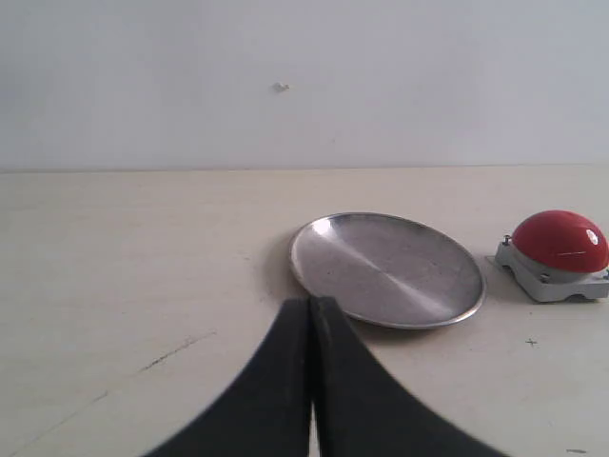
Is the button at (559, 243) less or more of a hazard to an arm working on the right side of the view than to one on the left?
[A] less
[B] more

[B] more

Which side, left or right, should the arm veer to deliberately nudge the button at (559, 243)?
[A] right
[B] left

[A] right

